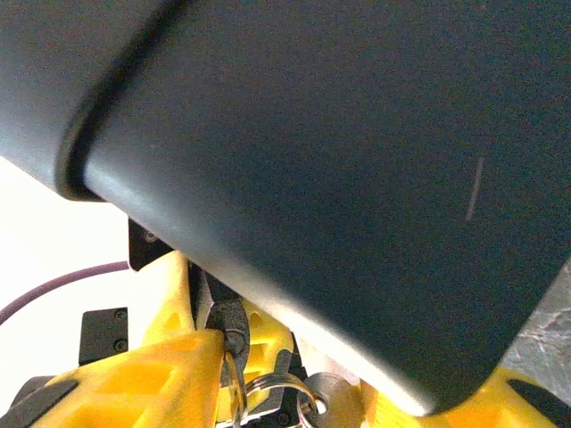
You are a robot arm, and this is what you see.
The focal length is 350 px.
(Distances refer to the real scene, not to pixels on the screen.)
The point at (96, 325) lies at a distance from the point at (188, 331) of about 8.6 cm.
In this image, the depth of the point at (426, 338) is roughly 4.8 cm.
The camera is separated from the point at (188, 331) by 10.0 cm.
